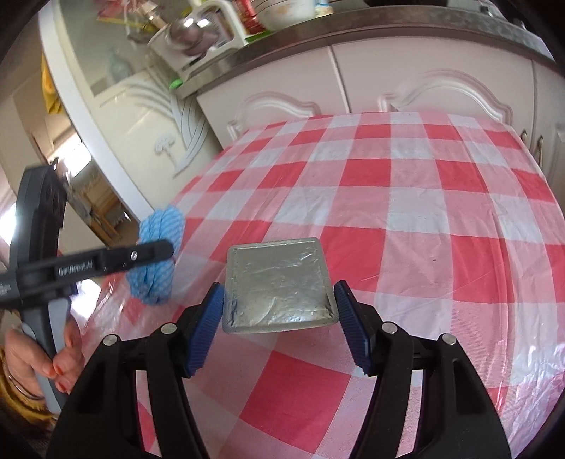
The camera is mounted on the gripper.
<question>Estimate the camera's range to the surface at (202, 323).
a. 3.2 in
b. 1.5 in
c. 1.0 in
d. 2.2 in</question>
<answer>a.</answer>
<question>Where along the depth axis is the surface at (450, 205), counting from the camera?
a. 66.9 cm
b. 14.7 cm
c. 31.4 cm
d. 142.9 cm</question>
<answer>b.</answer>
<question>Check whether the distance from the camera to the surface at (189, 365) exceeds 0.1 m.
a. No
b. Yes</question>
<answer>a.</answer>
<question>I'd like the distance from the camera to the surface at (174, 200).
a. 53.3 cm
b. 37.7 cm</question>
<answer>b.</answer>
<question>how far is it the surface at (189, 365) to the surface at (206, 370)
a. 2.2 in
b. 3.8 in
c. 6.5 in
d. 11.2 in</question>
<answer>b.</answer>
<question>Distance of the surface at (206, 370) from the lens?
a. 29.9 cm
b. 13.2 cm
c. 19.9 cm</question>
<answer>b.</answer>
